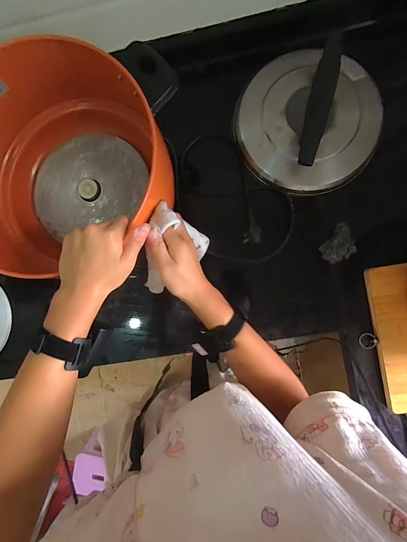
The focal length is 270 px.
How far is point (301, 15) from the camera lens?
20.54 inches

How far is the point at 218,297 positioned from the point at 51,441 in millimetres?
243

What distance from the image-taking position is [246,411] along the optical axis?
25.8 centimetres

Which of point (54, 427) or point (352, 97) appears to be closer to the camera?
point (54, 427)

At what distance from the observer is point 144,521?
19.0 cm

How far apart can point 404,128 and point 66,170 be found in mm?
839

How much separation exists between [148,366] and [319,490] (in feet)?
4.254

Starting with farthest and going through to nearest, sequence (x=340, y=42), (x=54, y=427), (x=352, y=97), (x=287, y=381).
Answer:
(x=352, y=97), (x=340, y=42), (x=287, y=381), (x=54, y=427)

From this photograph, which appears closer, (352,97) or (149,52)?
(149,52)

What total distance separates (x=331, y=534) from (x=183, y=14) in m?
0.729

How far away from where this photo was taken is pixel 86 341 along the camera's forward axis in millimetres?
303

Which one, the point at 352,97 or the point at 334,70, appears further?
the point at 352,97

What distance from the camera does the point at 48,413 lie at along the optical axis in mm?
273

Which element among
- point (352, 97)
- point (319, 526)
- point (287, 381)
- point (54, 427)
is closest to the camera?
point (319, 526)

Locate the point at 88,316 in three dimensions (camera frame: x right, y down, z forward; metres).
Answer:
(-0.134, 0.053, 0.308)

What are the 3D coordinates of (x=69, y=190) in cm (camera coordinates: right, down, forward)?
(-24.5, -14.7, 48.4)

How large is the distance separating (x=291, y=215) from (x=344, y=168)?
12.8 centimetres

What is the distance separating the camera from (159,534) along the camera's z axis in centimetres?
17.7

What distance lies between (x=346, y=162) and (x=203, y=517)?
0.564 m

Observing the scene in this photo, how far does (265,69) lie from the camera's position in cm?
51.1

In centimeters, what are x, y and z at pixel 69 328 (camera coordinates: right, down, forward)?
(-14.5, 6.2, 28.9)

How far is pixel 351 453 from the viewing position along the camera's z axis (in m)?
0.233

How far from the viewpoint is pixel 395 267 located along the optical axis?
1.655 ft
